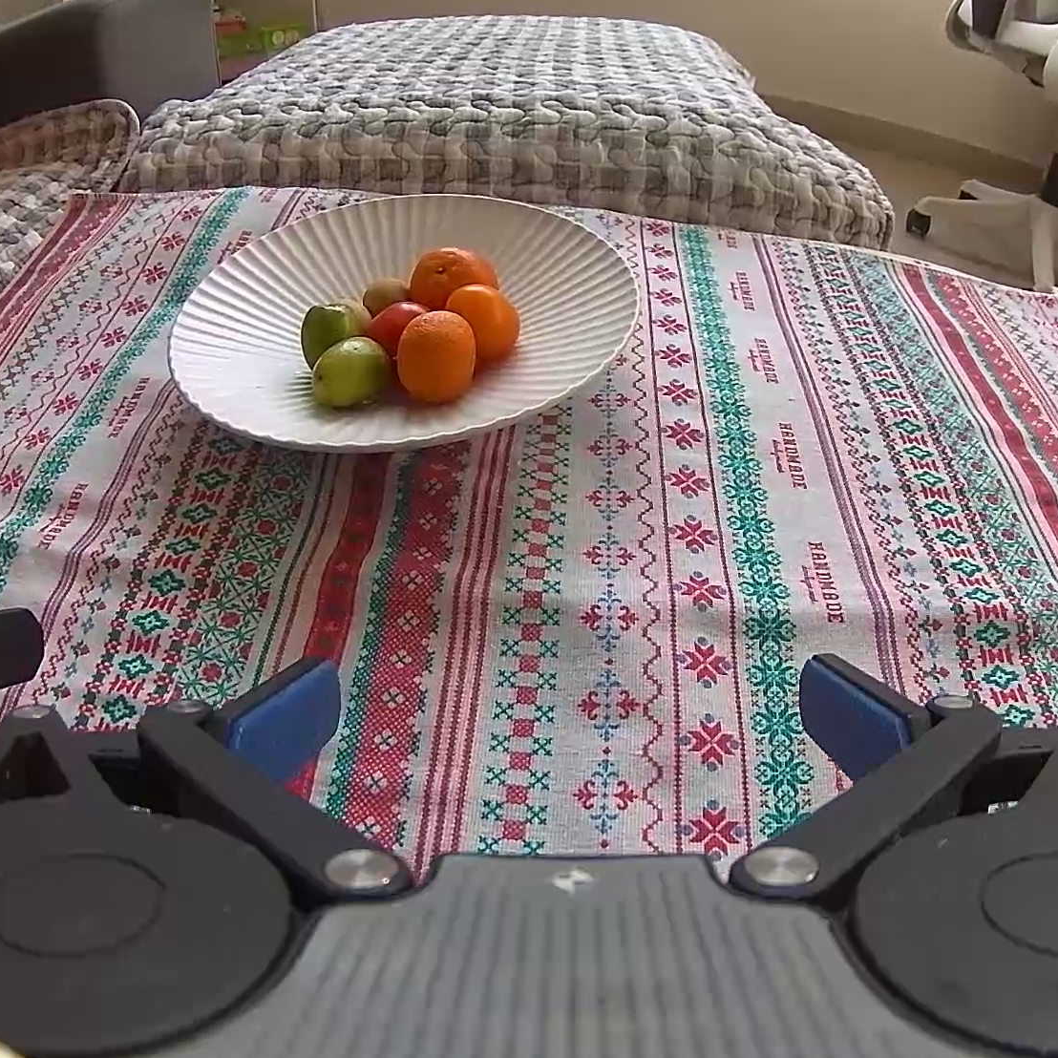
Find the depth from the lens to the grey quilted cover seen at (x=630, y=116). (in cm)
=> around 45.4 centimeters
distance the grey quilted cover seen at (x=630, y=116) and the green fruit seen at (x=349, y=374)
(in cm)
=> around 31.6 centimeters
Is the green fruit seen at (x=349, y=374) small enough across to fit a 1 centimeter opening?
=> no
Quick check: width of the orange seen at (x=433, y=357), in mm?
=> around 32 millimeters
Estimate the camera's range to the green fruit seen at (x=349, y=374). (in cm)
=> around 27.0 centimeters
